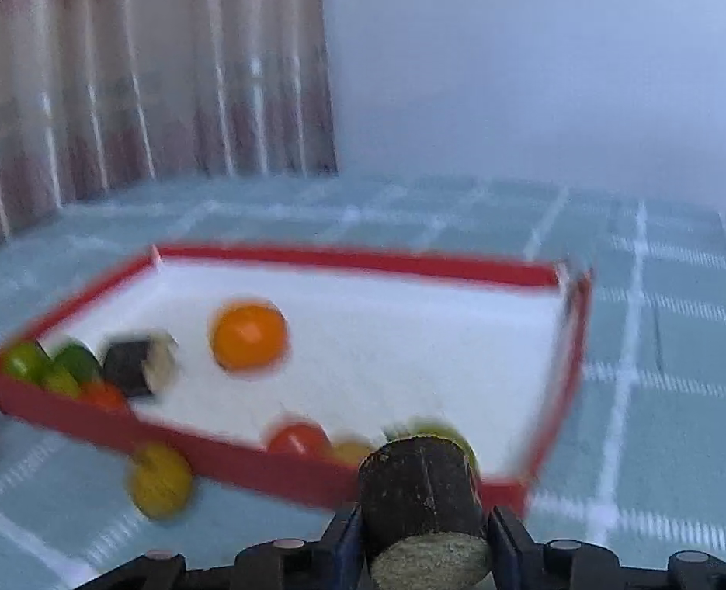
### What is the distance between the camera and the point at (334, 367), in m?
0.314

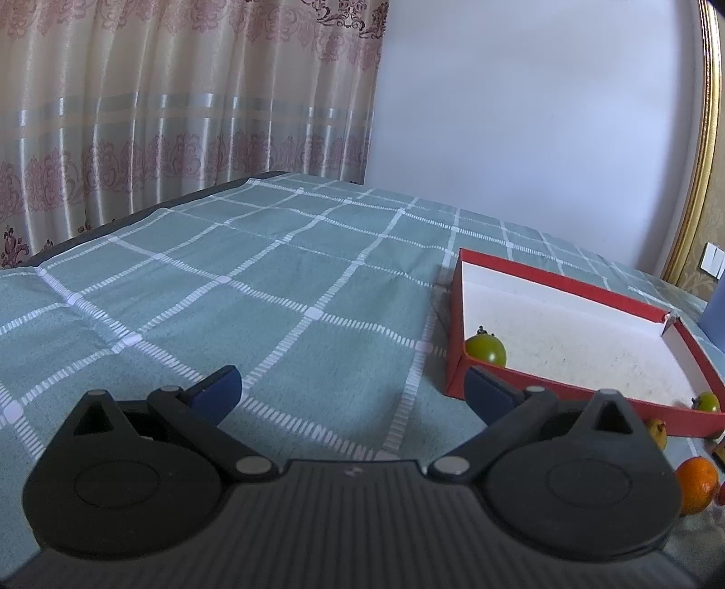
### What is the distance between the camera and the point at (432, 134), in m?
1.133

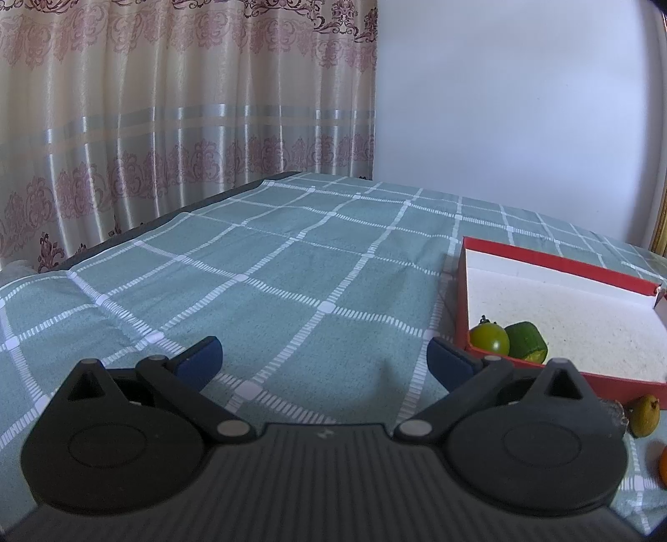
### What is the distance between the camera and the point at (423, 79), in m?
1.029

